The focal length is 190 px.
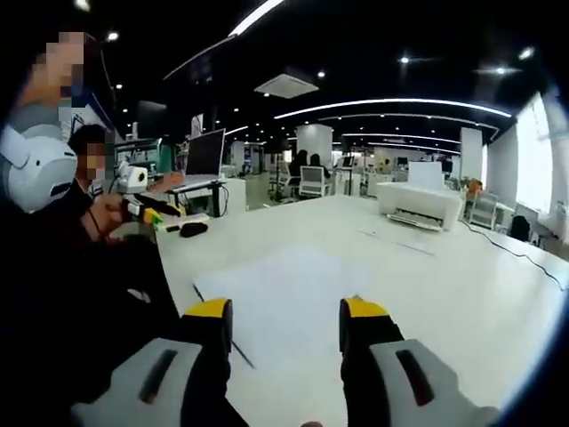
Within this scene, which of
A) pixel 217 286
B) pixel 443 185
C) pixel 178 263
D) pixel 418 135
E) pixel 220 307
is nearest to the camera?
pixel 220 307

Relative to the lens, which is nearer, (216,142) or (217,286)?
(217,286)

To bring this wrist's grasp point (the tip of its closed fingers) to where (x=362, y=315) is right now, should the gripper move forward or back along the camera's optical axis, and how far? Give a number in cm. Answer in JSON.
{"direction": "back", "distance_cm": 5.5}

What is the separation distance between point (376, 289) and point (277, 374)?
0.791 ft

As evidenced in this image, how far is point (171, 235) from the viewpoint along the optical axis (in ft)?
1.804

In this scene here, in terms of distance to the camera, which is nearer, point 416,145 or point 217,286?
point 217,286

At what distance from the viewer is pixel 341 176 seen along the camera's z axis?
371.8 cm

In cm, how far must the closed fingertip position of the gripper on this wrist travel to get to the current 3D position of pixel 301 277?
24.8

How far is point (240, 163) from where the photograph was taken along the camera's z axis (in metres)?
5.277

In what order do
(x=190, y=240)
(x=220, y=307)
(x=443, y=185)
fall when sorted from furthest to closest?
1. (x=443, y=185)
2. (x=190, y=240)
3. (x=220, y=307)

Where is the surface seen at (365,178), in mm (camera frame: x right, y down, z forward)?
(2467, -1151, 5288)

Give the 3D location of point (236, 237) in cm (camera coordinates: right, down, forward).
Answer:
(-14.8, 6.5, 55.9)

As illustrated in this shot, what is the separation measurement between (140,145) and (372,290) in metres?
5.297

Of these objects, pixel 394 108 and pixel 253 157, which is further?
pixel 253 157

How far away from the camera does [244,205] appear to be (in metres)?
2.347

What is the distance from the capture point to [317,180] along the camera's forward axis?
10.609 ft

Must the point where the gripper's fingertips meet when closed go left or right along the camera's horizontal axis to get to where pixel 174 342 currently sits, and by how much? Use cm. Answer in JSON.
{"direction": "left", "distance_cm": 6.0}

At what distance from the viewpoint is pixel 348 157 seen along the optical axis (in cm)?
346.7

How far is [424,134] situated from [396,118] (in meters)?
1.283

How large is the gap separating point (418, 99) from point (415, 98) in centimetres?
6.4

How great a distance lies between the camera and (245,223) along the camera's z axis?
2.243ft

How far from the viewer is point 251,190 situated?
5.426 m

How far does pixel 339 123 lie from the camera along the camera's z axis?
209.59 inches

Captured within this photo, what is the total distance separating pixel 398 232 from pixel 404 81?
3668 millimetres

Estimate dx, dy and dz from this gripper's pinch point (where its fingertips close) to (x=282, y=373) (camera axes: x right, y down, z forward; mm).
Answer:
(-15, 127, 33)

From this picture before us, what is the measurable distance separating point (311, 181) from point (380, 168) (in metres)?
3.450

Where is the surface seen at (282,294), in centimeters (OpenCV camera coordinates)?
(-0.5, 13.9, 31.0)
